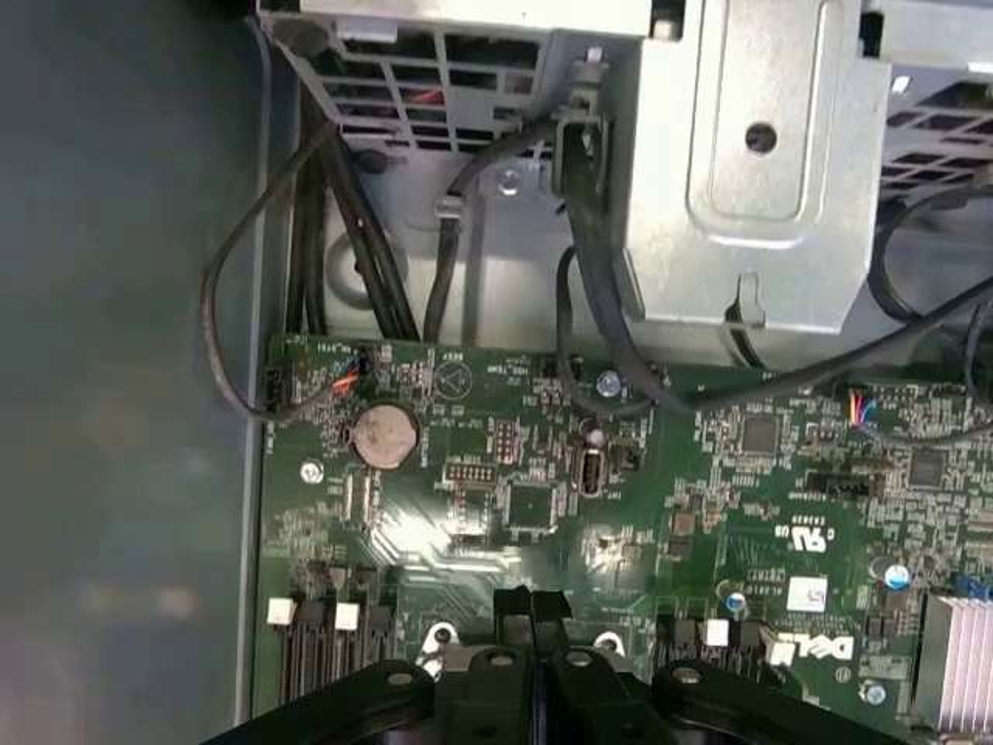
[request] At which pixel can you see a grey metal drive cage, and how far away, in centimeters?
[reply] (745, 157), 11.7 centimeters
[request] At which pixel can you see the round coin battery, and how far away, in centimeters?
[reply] (387, 435), 19.7 centimeters
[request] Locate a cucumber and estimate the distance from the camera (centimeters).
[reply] I don't see any cucumber in this image.
